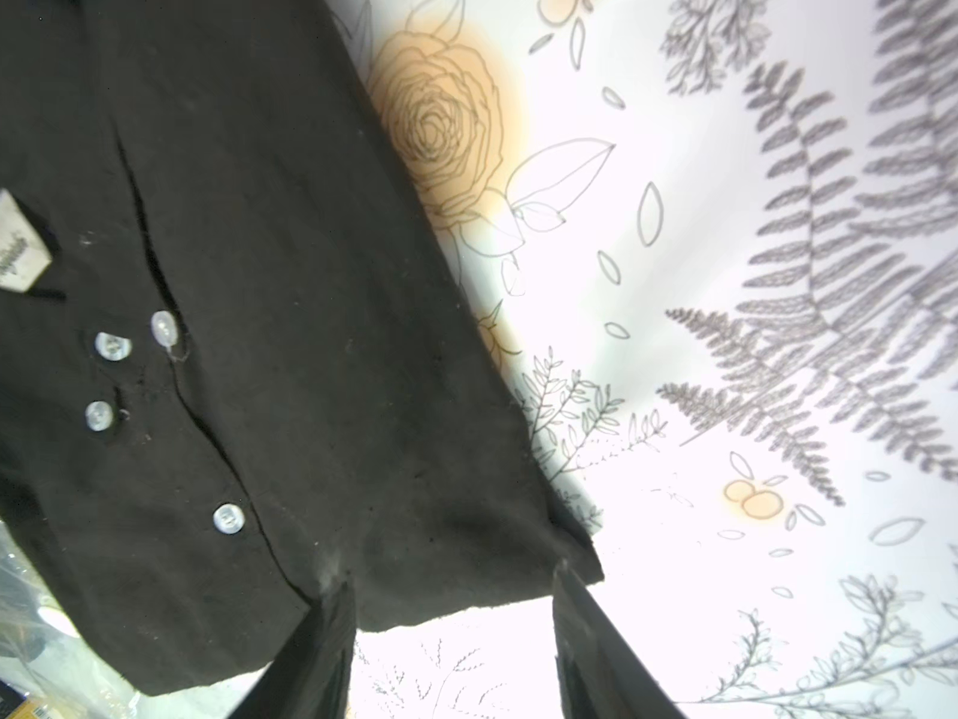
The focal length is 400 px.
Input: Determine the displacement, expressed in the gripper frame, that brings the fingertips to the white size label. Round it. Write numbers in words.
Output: Sixteen centimetres left, six centimetres up, eight centimetres forward
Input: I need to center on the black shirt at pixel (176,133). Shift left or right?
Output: Left
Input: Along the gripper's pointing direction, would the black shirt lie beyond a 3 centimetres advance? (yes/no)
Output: Yes
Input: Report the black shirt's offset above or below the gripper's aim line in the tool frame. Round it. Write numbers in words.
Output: Nine centimetres up
